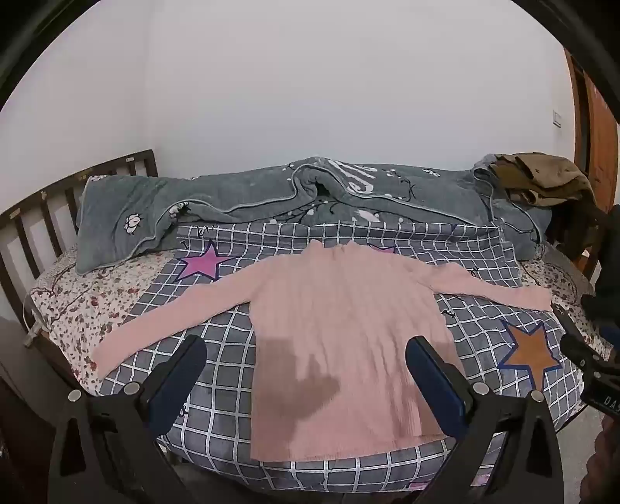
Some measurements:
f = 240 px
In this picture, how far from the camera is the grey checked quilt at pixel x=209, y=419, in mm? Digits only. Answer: 276
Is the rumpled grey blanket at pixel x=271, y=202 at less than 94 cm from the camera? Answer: yes
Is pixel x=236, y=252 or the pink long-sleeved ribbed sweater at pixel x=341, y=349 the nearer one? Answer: pink long-sleeved ribbed sweater at pixel x=341, y=349
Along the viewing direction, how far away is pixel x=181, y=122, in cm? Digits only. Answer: 88.1
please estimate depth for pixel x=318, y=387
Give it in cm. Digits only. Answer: 29.8
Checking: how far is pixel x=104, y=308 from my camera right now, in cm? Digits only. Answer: 41.7
